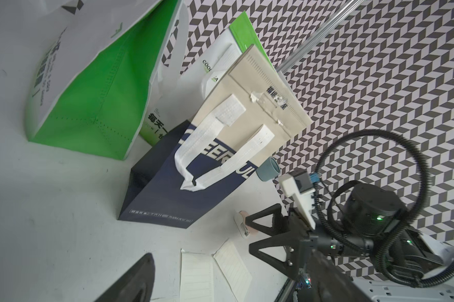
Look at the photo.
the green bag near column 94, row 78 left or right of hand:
Left
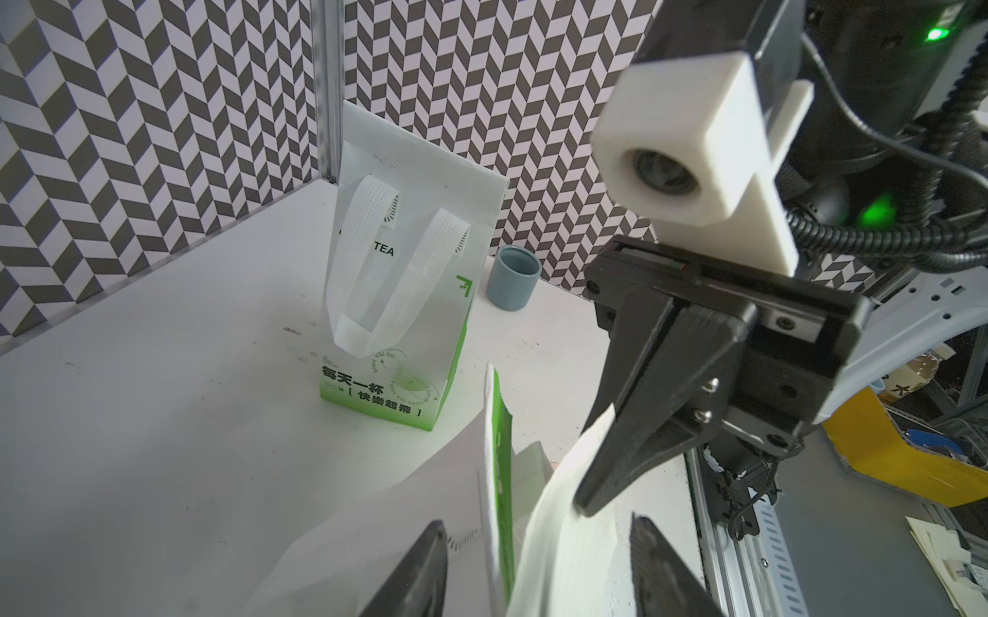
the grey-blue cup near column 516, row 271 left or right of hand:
Left
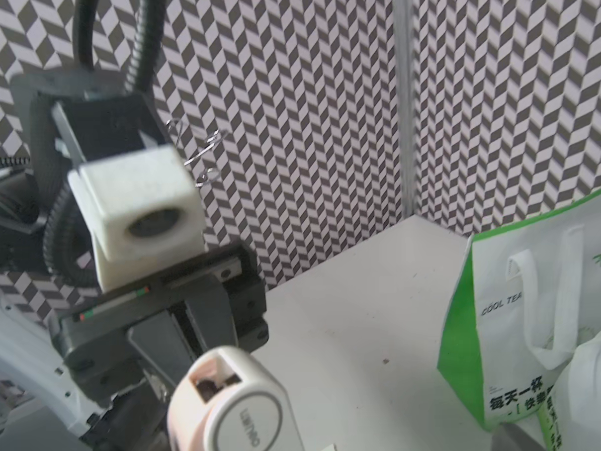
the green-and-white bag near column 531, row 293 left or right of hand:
Right
